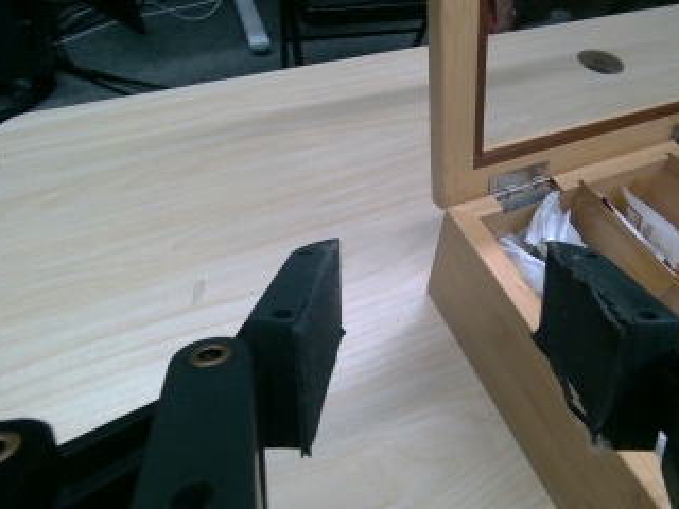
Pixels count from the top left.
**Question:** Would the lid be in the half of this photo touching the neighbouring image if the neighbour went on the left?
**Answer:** no

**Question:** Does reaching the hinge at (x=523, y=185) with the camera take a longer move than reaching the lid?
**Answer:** no

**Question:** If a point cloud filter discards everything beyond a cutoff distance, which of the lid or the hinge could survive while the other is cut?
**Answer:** the hinge

